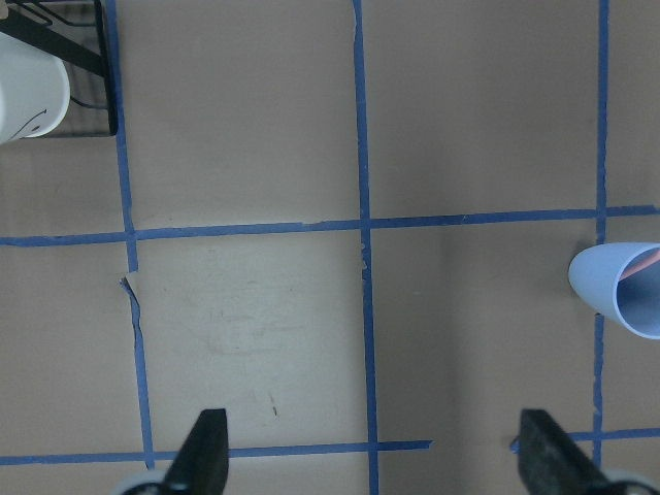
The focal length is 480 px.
With the gripper as reference, the cup at x=629, y=301 sits to the right.
The along-axis distance from the fingertips to the cup at x=629, y=301 works out to 31.0 centimeters.
